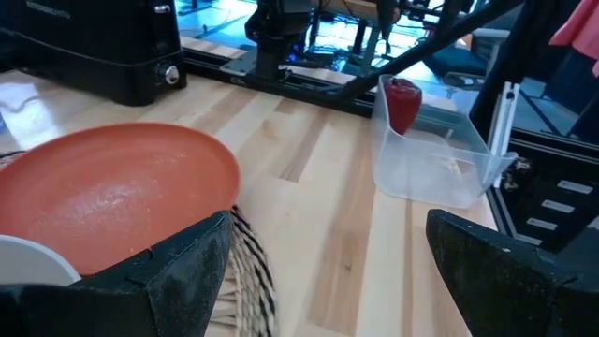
does the surface at (333, 222) sit closer to the lens than the surface at (121, 241) does
(Y/N)
N
what is distance of the surface at (389, 298) to the camera
A rough figure will do.
Somewhere near 252 millimeters.
Distance from the surface at (370, 146) to the surface at (210, 28)? A rough figure will do.
3717 millimeters or so.
am i right that the surface at (269, 177) is further from camera than the surface at (370, 146)
(Y/N)
N
From this vantage point, how far off is the surface at (285, 271)? A rough figure will do.
I'd estimate 258 millimeters.
is the surface at (210, 28) further away than 2100 millimeters from cam
(Y/N)
Y
In the actual world, the surface at (389, 298) is how far from the surface at (333, 222)? A rough figure will do.
About 90 millimeters apart.
